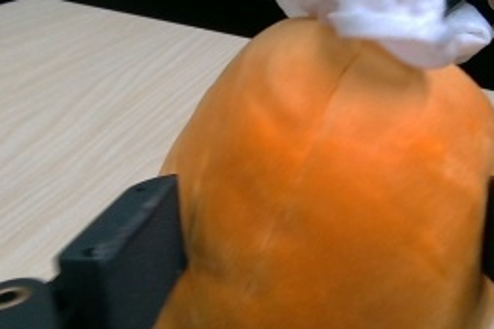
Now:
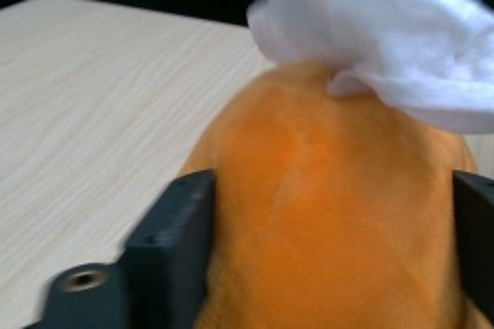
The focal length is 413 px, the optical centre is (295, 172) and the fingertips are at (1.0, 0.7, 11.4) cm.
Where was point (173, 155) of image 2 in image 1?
[145, 163]
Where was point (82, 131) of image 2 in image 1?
[49, 134]
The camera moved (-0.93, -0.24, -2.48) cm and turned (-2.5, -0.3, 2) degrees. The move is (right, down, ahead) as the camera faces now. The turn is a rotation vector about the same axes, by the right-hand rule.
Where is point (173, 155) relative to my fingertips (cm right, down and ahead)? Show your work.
In image 1: (145, 163)
Lens distortion: small
Corrected for the turn = (145, 163) rotated by (2.5, 0.3, -2) degrees = (147, 150)
Disparity in x = 147 - 173 = -26 px
Pixels from centre = 147 - 295 = -148 px
Depth = (focal length · move right - pixels from centre · move ahead) / disparity = (413 · (-0.93) - (-148) · (-2.48)) / (-26) = (-384.09 - 367.04) / (-26) = -751.13 / (-26) = 28.9 cm
Right of the camera = (x - centre x) · depth / focal length = (173 - 295) · 28.9 / 413 = -8.5 cm
Down from the camera = (y - centre y) · depth / focal length = (155 - 172) · 28.9 / 413 = -1.2 cm
Offset = (right, down, depth) - fingertips = (-8.5, -1.2, 28.9) - (1.0, 0.7, 11.4) = (-9.5, -1.9, 17.5) cm
Is that point where the fingertips would close? no
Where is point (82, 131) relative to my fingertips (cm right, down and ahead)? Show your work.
In image 1: (49, 134)
Lens distortion: small
Corrected for the turn = (49, 134) rotated by (2.5, 0.3, -2) degrees = (49, 124)
Disparity in x = 49 - 82 = -33 px
Pixels from centre = 49 - 295 = -246 px
Depth = (focal length · move right - pixels from centre · move ahead) / disparity = (413 · (-0.93) - (-246) · (-2.48)) / (-33) = (-384.09 - 610.08) / (-33) = -994.17 / (-33) = 30.1 cm
Right of the camera = (x - centre x) · depth / focal length = (82 - 295) · 30.1 / 413 = -15.5 cm
Down from the camera = (y - centre y) · depth / focal length = (131 - 172) · 30.1 / 413 = -3.0 cm
Offset = (right, down, depth) - fingertips = (-15.5, -3.0, 30.1) - (1.0, 0.7, 11.4) = (-16.5, -3.7, 18.7) cm
Is that point where the fingertips would close? no
